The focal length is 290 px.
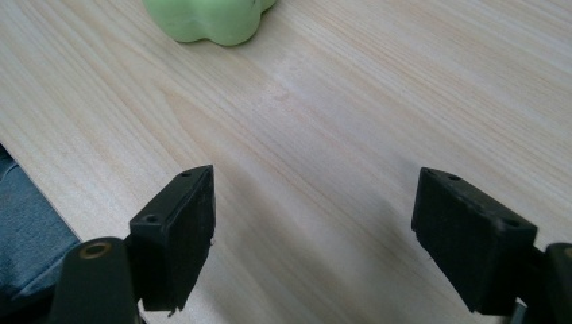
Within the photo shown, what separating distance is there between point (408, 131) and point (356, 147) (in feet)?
0.078

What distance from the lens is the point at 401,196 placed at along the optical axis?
0.119 metres

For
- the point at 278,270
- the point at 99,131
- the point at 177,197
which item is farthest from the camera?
the point at 99,131

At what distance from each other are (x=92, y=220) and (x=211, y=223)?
0.216 ft

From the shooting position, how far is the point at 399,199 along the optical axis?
0.118 metres

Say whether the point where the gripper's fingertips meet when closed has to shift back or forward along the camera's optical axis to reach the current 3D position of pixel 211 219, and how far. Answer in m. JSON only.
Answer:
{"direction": "back", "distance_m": 0.024}

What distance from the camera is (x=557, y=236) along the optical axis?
0.112m

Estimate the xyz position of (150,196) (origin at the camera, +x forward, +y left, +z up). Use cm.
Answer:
(12.3, 5.7, -1.5)

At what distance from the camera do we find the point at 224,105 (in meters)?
0.134

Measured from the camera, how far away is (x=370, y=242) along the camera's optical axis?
0.113 meters

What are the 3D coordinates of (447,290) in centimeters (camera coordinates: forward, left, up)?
(10.7, -5.9, -4.8)

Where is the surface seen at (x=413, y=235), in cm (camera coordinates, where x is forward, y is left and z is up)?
(11.4, -5.0, -2.9)

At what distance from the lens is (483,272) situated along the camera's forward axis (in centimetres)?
6.4

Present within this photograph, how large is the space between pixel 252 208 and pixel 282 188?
15mm

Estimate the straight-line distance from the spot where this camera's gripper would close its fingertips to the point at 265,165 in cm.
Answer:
2.2

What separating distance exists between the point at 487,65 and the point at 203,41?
137mm

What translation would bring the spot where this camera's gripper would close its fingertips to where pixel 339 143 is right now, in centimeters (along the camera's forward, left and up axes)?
(1.4, -1.4, 1.4)

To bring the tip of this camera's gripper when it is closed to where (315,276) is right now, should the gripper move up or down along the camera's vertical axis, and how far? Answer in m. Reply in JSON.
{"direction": "down", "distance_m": 0.037}

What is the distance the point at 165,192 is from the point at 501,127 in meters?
0.136

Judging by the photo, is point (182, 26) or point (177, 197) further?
point (182, 26)

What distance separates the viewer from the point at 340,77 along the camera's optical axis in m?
0.136

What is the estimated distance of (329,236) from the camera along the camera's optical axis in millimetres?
115

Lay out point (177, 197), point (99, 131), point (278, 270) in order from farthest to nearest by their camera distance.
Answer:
point (99, 131) > point (278, 270) > point (177, 197)

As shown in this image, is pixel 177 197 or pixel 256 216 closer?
pixel 177 197

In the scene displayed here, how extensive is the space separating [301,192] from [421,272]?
5.4cm

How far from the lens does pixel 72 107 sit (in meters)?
0.137

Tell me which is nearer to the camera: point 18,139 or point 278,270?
point 278,270
